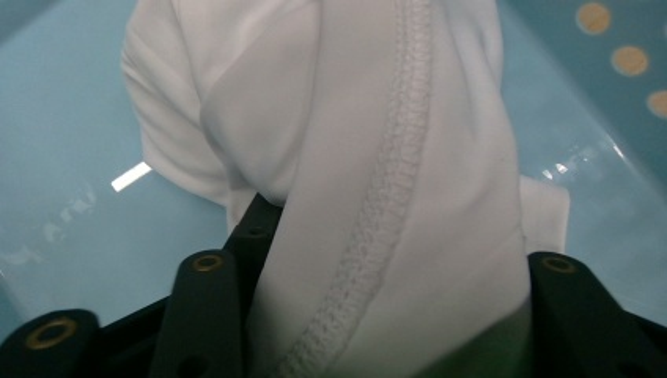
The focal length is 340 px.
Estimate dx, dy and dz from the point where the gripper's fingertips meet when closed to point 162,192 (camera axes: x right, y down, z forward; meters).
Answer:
(-0.069, -0.006, 0.005)

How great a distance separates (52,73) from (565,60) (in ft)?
0.576

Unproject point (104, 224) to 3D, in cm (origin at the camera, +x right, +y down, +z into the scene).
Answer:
(-8.0, 1.2, 11.9)

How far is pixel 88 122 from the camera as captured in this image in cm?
12.1

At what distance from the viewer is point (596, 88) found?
0.341 ft

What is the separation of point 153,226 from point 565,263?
0.121m

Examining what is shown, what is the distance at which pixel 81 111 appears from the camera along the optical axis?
0.398 feet

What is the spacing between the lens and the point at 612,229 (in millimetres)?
110

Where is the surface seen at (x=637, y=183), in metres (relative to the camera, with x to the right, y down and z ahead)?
(0.098, -0.002, 0.110)

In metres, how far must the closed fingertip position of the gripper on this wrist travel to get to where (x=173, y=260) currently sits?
0.067

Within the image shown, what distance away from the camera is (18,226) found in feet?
0.393

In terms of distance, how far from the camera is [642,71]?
0.295ft

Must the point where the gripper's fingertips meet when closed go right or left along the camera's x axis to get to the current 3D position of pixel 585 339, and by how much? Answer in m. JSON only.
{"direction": "right", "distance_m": 0.031}

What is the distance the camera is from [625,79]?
0.311 ft

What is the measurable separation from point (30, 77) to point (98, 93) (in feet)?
0.085

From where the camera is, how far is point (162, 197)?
0.118 meters

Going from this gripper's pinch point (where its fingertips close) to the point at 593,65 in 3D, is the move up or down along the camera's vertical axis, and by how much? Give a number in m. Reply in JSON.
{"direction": "up", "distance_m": 0.044}

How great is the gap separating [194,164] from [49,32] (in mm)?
86

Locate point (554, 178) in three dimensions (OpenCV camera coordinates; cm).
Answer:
(7.2, -0.3, 11.1)

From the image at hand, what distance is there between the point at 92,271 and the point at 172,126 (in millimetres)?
64

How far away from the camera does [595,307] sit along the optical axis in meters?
0.061

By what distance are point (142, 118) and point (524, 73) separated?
0.396 ft
